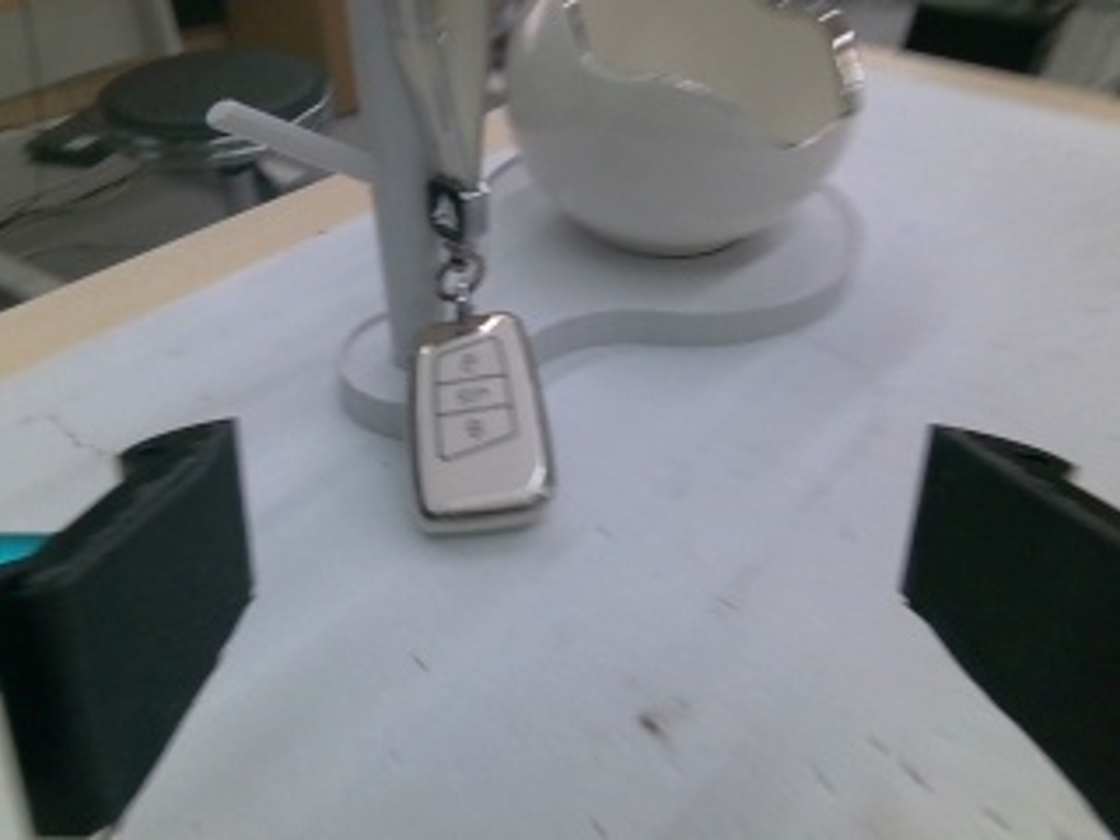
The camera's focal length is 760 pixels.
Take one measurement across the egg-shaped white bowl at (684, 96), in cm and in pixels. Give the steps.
True span ≈ 11.9 cm
Opposite edges: (516, 127), (848, 127)
Apparent span = 848 - 516 = 332 px
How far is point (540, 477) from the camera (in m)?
0.219
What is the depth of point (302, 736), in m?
0.179
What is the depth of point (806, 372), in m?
0.277
